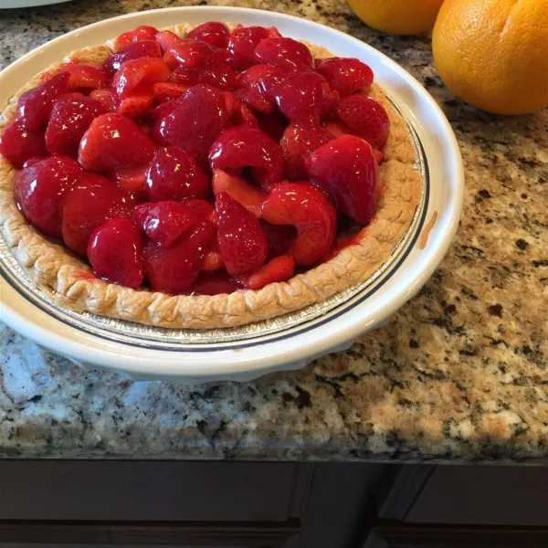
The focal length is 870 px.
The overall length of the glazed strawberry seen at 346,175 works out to 4.3 cm.
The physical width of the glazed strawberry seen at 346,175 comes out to 2.9 cm.
